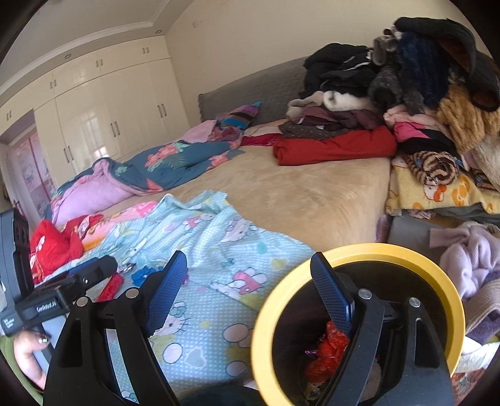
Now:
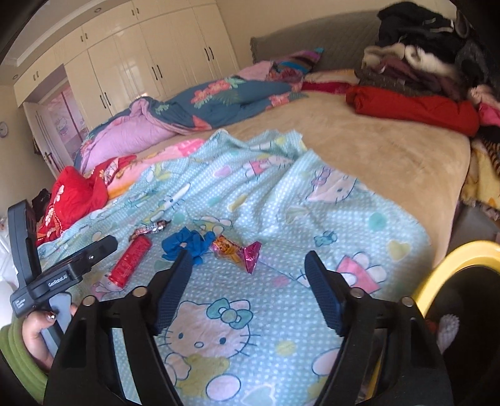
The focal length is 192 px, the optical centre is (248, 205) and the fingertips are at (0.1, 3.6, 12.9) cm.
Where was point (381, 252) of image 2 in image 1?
[264, 266]
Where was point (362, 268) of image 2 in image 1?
[248, 276]
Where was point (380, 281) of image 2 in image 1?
[262, 283]
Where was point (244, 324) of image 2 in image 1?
[182, 314]
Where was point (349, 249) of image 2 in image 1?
[242, 267]
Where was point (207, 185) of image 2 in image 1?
[159, 238]
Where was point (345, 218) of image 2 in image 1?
[241, 249]
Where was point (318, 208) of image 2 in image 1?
[226, 245]
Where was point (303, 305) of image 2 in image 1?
[214, 300]
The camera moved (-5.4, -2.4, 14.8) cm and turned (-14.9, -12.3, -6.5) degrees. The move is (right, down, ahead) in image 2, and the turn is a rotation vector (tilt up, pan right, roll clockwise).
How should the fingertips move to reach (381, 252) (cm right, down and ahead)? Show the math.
Same point in image 1: (264, 266)
Lens distortion: too large to triangulate
Depth ≈ 16.1 cm
Right of the camera ≈ 13.9 cm
Down from the camera ≈ 5.0 cm
From the fingertips = (right, down, depth) - fingertips = (13.9, 5.0, 16.1) - (0.1, 3.6, 12.9) = (13.8, 1.4, 3.2) cm
Would the fingertips close on that exact spot? no
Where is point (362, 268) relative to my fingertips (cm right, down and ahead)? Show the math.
Same point in image 1: (248, 276)
Lens distortion: too large to triangulate
Depth ≈ 15.7 cm
Right of the camera ≈ 11.1 cm
Down from the camera ≈ 6.2 cm
From the fingertips = (right, down, depth) - fingertips = (11.1, 6.2, 15.7) - (0.1, 3.6, 12.9) = (11.0, 2.6, 2.8) cm
Would the fingertips close on that exact spot? no
